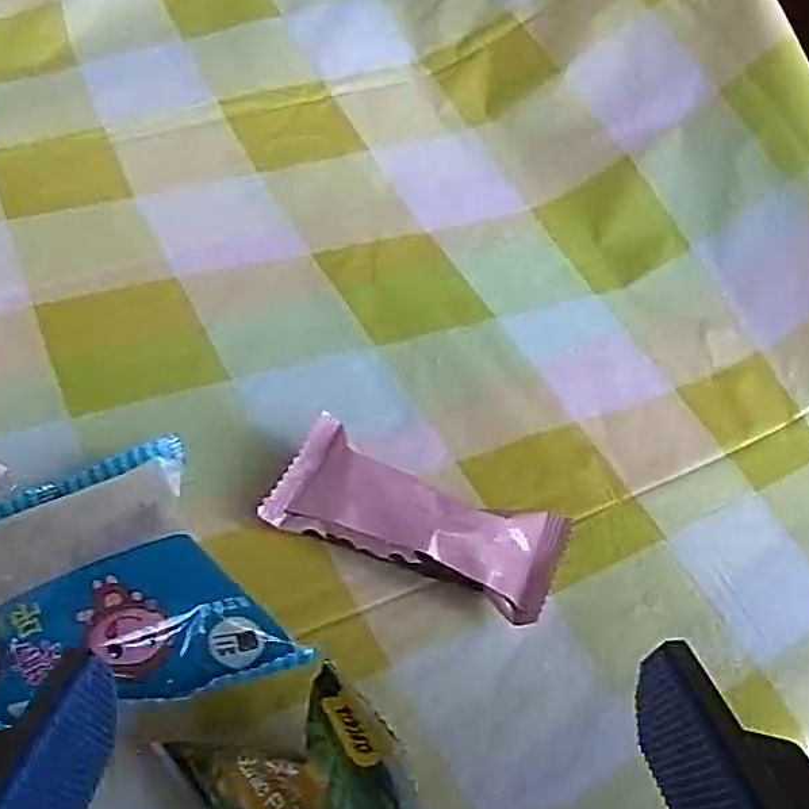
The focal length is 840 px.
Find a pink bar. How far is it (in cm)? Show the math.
Location: (417, 533)
Edges: (287, 464), (553, 580)
Apparent size = √((553 - 287)² + (580 - 464)²) = 290 px
Physical size ≈ 8.3 cm
Distance = focal length × physical size / apparent size = 840 × 8.3 / 290 = 24.0 cm
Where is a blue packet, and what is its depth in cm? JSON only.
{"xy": [133, 628], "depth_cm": 16.6}
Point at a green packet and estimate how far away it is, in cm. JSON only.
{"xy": [295, 797], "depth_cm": 16.5}
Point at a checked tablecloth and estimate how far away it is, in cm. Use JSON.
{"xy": [241, 114], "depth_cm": 36.9}
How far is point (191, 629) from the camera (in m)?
0.172
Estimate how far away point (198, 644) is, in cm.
17.2
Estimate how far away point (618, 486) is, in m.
0.285
